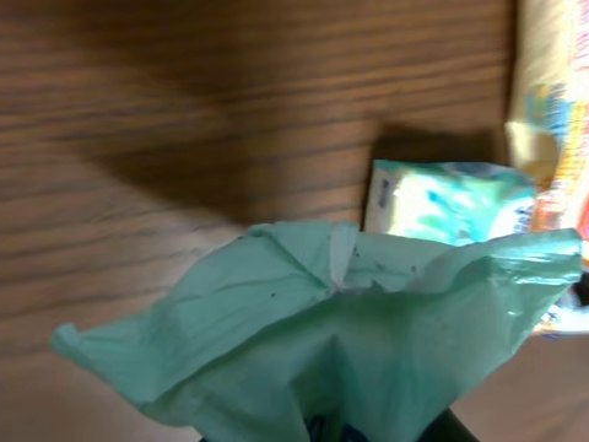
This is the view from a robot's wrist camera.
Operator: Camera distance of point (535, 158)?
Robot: 17.5 centimeters
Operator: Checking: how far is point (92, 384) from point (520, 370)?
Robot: 25.2 centimeters
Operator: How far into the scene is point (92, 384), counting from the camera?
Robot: 18.2 centimeters
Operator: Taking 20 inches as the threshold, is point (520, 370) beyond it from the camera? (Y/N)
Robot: N
